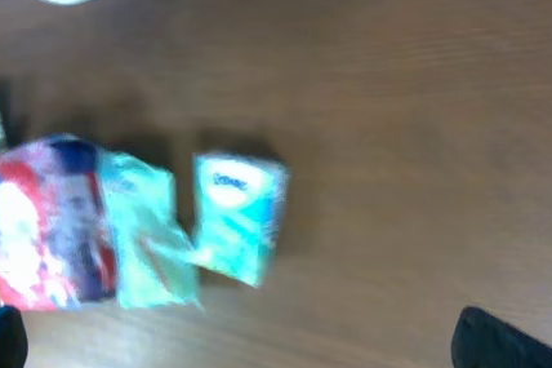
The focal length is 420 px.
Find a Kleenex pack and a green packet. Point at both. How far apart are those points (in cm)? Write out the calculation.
Kleenex pack: pixel (241, 182), depth ~ 25.4 cm
Green packet: pixel (157, 276), depth ~ 29.4 cm
Gap in the image plane ~ 8.9 cm
Depth gap = 29.4 - 25.4 = 4.0 cm
Total distance = sqrt(gap in the image plane**2 + depth gap**2) = sqrt(8.9**2 + 4.0**2) = 9.8 cm
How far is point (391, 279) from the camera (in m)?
0.246
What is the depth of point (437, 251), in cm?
23.1
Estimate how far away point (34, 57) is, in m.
0.394
